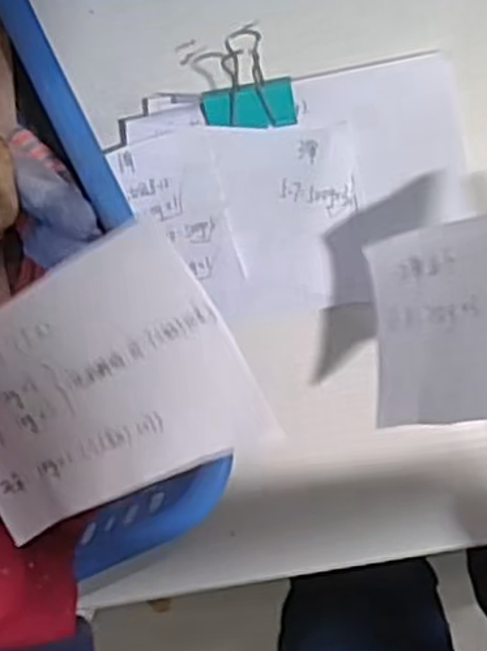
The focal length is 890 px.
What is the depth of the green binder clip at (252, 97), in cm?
41.0
